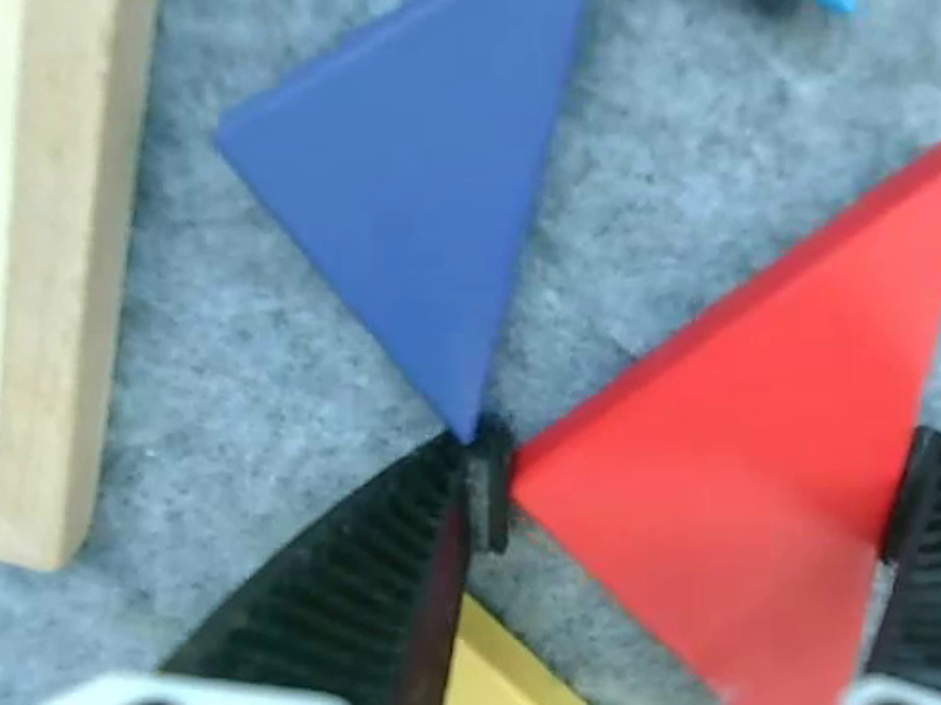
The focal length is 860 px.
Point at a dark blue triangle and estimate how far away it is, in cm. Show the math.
Position in the image: (411, 156)
Edge pixels: (262, 92), (545, 168)
Apparent span = √((545 − 262)² + (168 − 92)²) = 293 px
Real span ≈ 3.0 cm
Depth = focal length × real span / apparent span = 860 × 3.0 / 293 = 8.8 cm
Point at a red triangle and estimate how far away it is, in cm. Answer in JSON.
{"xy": [769, 409], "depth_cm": 10.2}
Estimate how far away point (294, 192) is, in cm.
9.2
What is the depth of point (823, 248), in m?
0.096
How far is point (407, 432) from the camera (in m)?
0.116
